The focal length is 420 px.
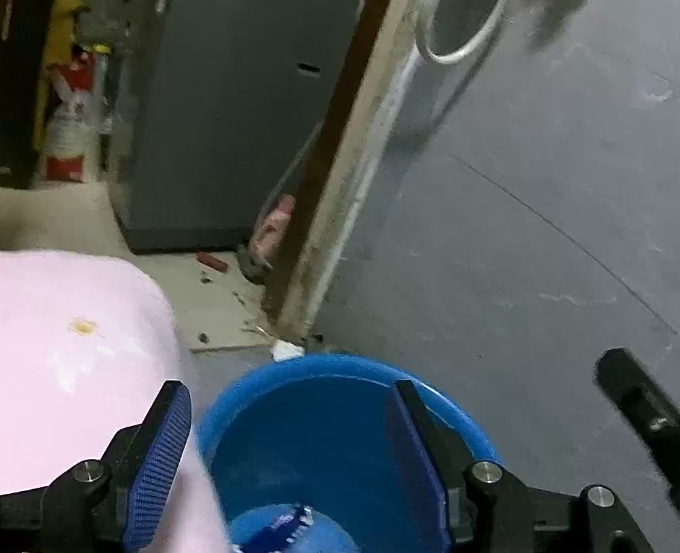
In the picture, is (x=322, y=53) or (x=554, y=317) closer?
(x=554, y=317)

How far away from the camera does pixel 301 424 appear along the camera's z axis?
413mm

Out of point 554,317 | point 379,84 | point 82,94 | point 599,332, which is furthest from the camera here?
point 82,94

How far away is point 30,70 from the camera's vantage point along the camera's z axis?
3.067 feet

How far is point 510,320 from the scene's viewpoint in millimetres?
663

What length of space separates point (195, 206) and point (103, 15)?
0.872m

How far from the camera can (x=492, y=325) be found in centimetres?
69.2

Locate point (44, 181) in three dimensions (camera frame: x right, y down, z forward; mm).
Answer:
(-1062, -357, 1209)

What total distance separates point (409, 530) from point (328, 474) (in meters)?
0.123

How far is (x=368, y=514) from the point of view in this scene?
46.2 centimetres

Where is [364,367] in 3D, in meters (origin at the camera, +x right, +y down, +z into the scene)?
(0.024, 0.086, 0.391)

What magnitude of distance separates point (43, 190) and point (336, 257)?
1.082 metres

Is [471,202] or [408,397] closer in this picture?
[408,397]

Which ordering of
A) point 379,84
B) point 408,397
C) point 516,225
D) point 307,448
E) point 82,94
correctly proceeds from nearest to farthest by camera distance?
point 408,397 < point 307,448 < point 516,225 < point 379,84 < point 82,94

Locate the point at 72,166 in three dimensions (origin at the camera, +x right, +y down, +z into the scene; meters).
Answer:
(-0.948, -0.406, 1.239)

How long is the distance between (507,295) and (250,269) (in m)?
0.756

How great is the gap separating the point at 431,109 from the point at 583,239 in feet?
1.320

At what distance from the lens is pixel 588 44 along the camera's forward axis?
0.502 m

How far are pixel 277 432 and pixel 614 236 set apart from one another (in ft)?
1.723

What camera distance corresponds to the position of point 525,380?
633 mm

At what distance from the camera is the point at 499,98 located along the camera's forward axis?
0.661m

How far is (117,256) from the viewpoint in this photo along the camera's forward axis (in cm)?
105.1

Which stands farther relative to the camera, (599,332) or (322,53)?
(322,53)
